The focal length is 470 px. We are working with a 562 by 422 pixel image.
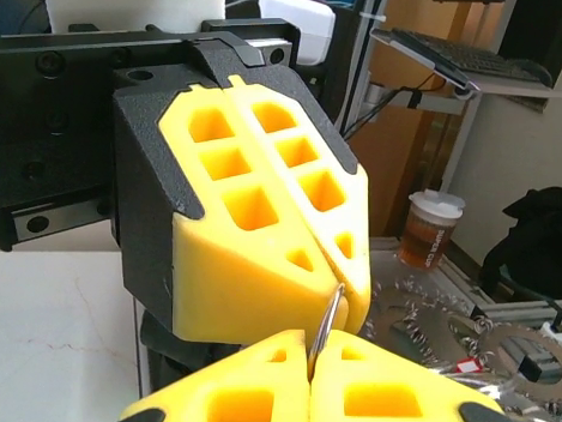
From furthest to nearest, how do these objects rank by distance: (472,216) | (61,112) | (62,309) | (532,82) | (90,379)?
(472,216) > (532,82) > (62,309) > (90,379) > (61,112)

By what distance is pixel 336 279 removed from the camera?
3.84 inches

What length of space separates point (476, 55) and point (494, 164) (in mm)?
1930

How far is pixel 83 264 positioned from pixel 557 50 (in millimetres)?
2333

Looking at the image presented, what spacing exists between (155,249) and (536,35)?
2641mm

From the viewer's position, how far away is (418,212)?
827mm

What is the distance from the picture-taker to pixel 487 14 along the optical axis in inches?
38.21

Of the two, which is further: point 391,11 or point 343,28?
point 391,11

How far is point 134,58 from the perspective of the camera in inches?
4.73

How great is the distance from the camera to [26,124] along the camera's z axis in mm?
115

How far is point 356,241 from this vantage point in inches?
4.10

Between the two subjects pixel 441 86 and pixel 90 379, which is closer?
pixel 90 379

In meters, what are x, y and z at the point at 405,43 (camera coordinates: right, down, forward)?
(0.172, -0.230, 0.629)

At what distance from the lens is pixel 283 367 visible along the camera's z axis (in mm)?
77

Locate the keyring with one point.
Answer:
[330,323]

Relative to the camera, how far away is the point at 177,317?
0.104 m

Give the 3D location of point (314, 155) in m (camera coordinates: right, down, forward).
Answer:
(0.008, -0.014, 0.117)

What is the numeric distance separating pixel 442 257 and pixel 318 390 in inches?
35.95
